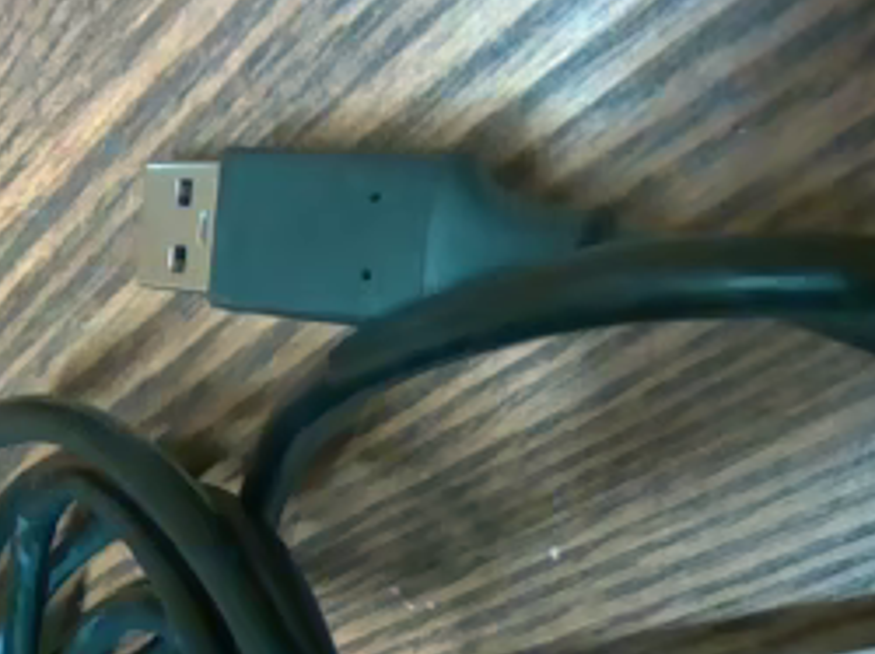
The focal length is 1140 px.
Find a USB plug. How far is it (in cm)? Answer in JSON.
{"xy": [316, 225], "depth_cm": 10.4}
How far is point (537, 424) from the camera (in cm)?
10.7
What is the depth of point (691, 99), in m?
0.086
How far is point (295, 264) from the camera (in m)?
0.106
